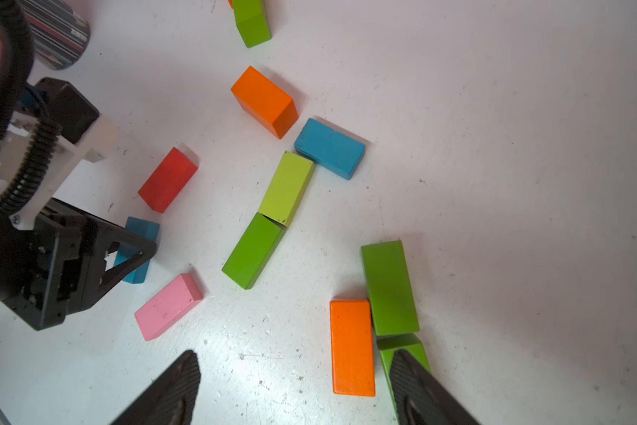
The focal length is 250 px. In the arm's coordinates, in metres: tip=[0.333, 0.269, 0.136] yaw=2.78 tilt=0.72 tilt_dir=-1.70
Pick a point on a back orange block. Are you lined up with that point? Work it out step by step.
Back orange block: at (350, 312)
Where the gripper would land if it went straight down: (327, 321)
Gap right in the picture: about 0.019 m
Gap up in the picture: about 0.010 m
Picture right, in the arm's axes = (cos(yaw), sin(yaw)) = (cos(2.78), sin(2.78)) = (-0.935, 0.354)
Picture up, in the arm's axes = (-sin(yaw), cos(yaw)) = (-0.354, -0.935)
Move = gap right * picture right + gap up * picture up = 0.019 * (-0.935, 0.354) + 0.010 * (-0.354, -0.935) = (-0.021, -0.003) m
Target = tip + move = (0.333, 0.269) + (-0.021, -0.003) = (0.312, 0.266) m
Length of the move = sqrt((-0.021)^2 + (-0.003)^2) = 0.021 m
Lined up (within 0.02 m)? 0.021 >= 0.02, so no
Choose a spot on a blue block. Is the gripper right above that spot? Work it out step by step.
Blue block: at (323, 144)
Where the gripper would land if it went straight down: (327, 321)
Gap right in the picture: about 0.000 m
Gap up in the picture: about 0.144 m
Picture right, in the arm's axes = (cos(yaw), sin(yaw)) = (cos(2.78), sin(2.78)) = (-0.935, 0.354)
Picture up, in the arm's axes = (-sin(yaw), cos(yaw)) = (-0.354, -0.935)
Move = gap right * picture right + gap up * picture up = 0.000 * (-0.935, 0.354) + 0.144 * (-0.354, -0.935) = (-0.051, -0.135) m
Target = tip + move = (0.333, 0.269) + (-0.051, -0.135) = (0.282, 0.134) m
Length of the move = sqrt((-0.051)^2 + (-0.135)^2) = 0.144 m
Lined up (within 0.02 m)? 0.144 >= 0.02, so no
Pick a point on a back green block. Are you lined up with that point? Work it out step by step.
Back green block: at (389, 292)
Where the gripper would land if it went straight down: (327, 321)
Gap right in the picture: about 0.048 m
Gap up in the picture: about 0.023 m
Picture right, in the arm's axes = (cos(yaw), sin(yaw)) = (cos(2.78), sin(2.78)) = (-0.935, 0.354)
Picture up, in the arm's axes = (-sin(yaw), cos(yaw)) = (-0.354, -0.935)
Move = gap right * picture right + gap up * picture up = 0.048 * (-0.935, 0.354) + 0.023 * (-0.354, -0.935) = (-0.053, -0.005) m
Target = tip + move = (0.333, 0.269) + (-0.053, -0.005) = (0.280, 0.264) m
Length of the move = sqrt((-0.053)^2 + (-0.005)^2) = 0.053 m
Lined up (within 0.02 m)? 0.053 >= 0.02, so no
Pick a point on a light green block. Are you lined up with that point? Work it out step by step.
Light green block: at (293, 173)
Where the gripper would land if it went straight down: (327, 321)
Gap right in the picture: about -0.027 m
Gap up in the picture: about 0.120 m
Picture right, in the arm's axes = (cos(yaw), sin(yaw)) = (cos(2.78), sin(2.78)) = (-0.935, 0.354)
Picture up, in the arm's axes = (-sin(yaw), cos(yaw)) = (-0.354, -0.935)
Move = gap right * picture right + gap up * picture up = -0.027 * (-0.935, 0.354) + 0.120 * (-0.354, -0.935) = (-0.017, -0.122) m
Target = tip + move = (0.333, 0.269) + (-0.017, -0.122) = (0.316, 0.147) m
Length of the move = sqrt((-0.017)^2 + (-0.122)^2) = 0.123 m
Lined up (within 0.02 m)? 0.123 >= 0.02, so no
